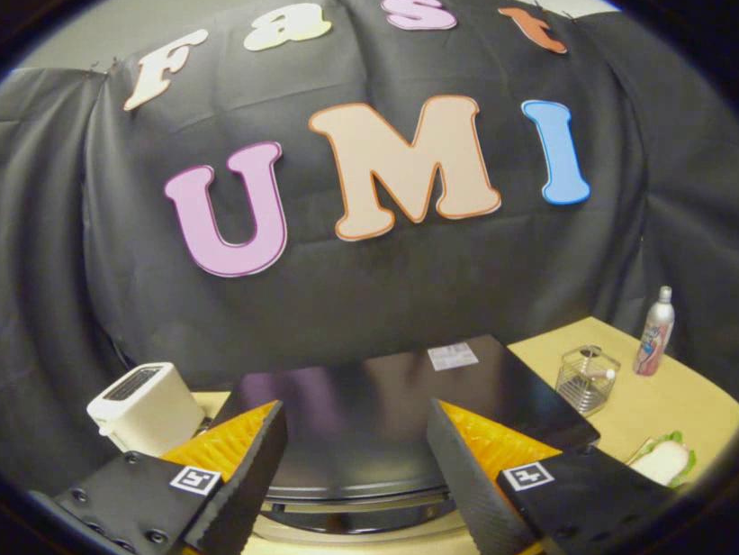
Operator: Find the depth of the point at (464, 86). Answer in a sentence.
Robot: It's roughly 49.8 cm from the lens.
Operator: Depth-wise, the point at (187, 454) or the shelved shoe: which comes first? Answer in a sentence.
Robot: I'd need a view that shows the shelved shoe, and this one doesn't.
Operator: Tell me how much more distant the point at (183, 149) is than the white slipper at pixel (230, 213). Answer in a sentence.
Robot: I can't tell, because I don't see any white slipper.
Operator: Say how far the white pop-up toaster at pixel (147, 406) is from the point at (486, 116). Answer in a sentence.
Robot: It's about 88.9 cm.
